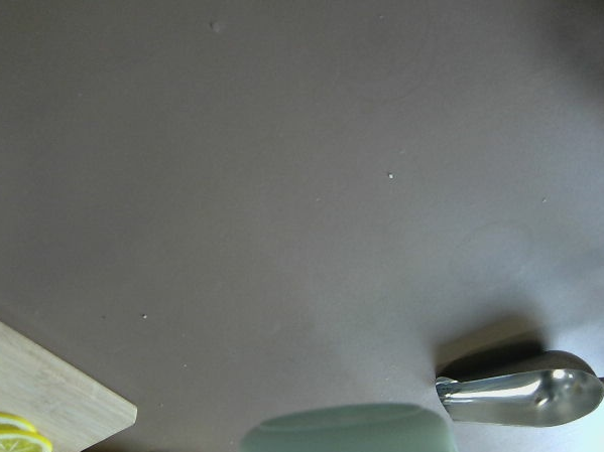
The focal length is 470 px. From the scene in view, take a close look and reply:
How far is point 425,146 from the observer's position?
296mm

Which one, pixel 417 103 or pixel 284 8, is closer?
pixel 284 8

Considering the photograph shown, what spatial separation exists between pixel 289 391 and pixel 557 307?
0.841 feet

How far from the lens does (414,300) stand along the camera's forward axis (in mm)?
384

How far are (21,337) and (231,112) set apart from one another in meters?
0.227

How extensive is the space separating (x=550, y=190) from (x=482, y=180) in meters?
0.058

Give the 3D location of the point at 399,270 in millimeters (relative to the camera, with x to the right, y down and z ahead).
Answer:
(76, 34, 360)

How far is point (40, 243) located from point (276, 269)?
15.3cm

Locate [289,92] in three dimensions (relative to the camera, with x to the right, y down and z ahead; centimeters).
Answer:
(-0.7, -7.5, 26.1)

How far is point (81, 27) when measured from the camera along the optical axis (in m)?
0.225

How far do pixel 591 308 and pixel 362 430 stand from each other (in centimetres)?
41.1

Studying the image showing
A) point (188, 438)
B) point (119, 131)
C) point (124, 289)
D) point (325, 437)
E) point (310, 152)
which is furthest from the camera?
point (188, 438)

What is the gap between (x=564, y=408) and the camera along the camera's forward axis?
1.459ft

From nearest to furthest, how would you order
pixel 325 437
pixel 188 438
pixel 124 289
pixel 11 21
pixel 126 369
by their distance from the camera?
pixel 325 437 → pixel 11 21 → pixel 124 289 → pixel 126 369 → pixel 188 438

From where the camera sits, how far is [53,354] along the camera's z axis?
1.153 ft

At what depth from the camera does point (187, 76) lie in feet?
0.811

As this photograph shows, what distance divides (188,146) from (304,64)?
0.265 feet

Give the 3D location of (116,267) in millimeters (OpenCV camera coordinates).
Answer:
(-124, 28, 314)

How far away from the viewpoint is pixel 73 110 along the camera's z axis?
0.248 metres

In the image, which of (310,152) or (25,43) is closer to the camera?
(25,43)

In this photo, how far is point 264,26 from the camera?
9.38 inches

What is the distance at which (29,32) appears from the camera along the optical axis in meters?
0.223
